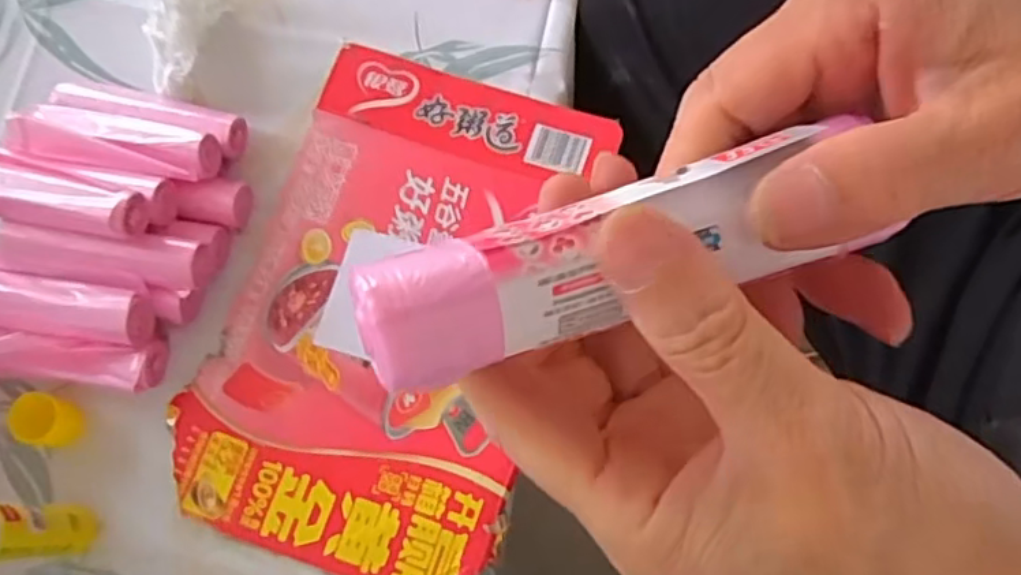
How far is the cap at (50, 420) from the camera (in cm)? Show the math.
Edge pixels: (5, 421), (86, 421)
Real span ≈ 4.9 cm
Apparent span = 86 − 5 = 81 px
Focal length ≈ 770 px
Distance from the camera = focal length × real span ÷ apparent span = 770 × 4.9 ÷ 81 = 46.6 cm
